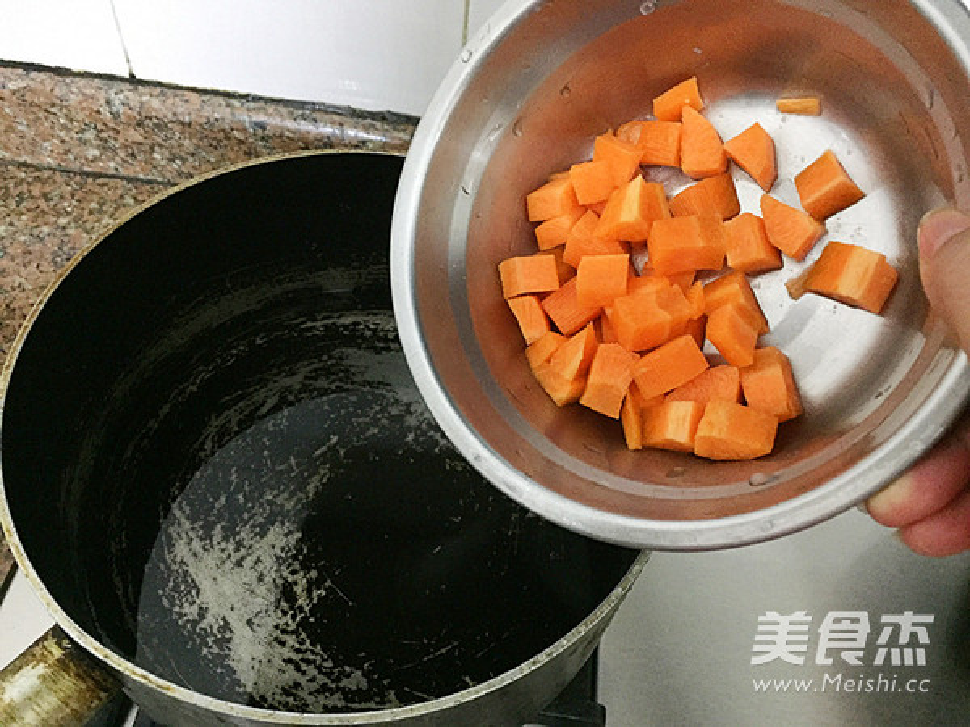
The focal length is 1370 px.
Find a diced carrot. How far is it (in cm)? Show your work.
Location: (849, 277)
Edges: (789, 281), (898, 278)
Size in pixels = √((898 - 789)² + (281 - 278)²) = 109 px
True size ≈ 2.5 cm
Depth = focal length × true size / size in pixels = 1370 × 2.5 / 109 = 31.4 cm
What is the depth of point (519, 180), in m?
0.343
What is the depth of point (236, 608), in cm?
41.7
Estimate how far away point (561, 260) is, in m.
0.346
